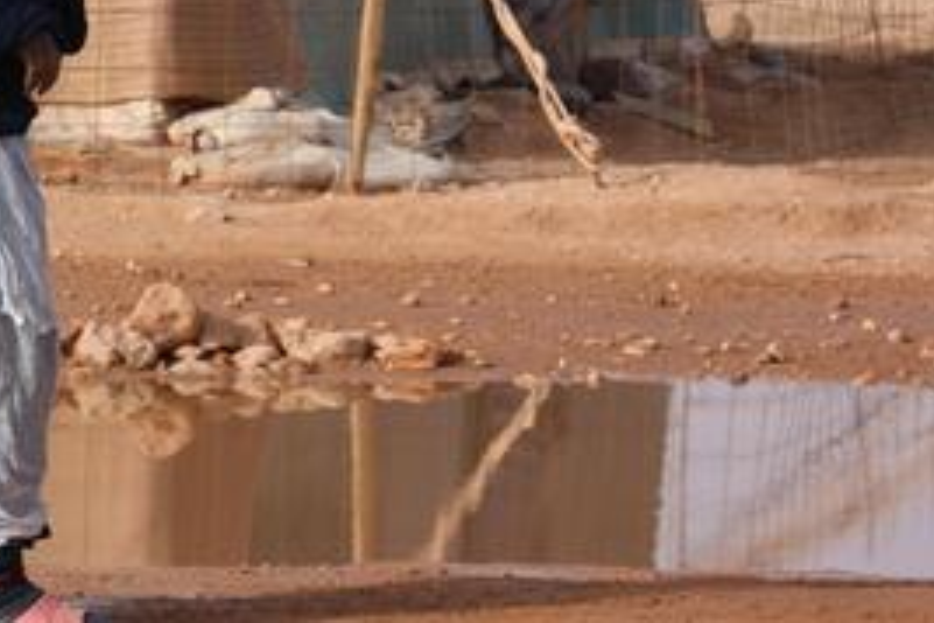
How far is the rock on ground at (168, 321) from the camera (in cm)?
1409.9
